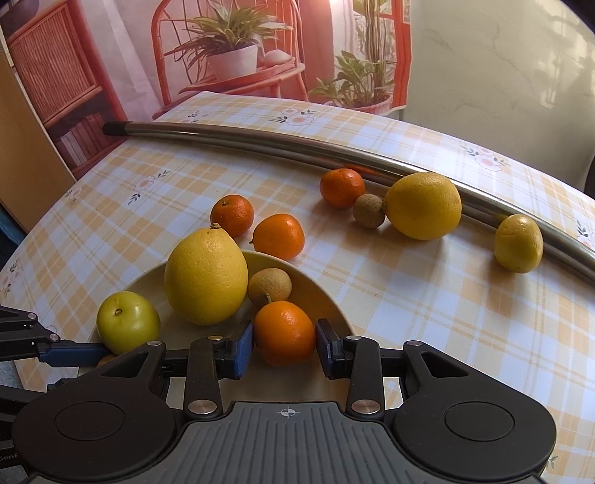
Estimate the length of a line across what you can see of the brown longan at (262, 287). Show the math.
True size ≈ 2.9 cm
Edge pixels: (247, 292), (291, 280)
Size in pixels = √((291 − 247)² + (292 − 280)²) = 46 px
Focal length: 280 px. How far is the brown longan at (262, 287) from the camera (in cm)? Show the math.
Depth = focal length × true size ÷ size in pixels = 280 × 2.9 ÷ 46 = 17.7 cm
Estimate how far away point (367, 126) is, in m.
0.34
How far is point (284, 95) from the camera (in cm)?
73.7
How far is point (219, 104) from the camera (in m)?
0.46
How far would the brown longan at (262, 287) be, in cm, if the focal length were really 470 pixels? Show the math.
Depth = focal length × true size ÷ size in pixels = 470 × 2.9 ÷ 46 = 29.6 cm
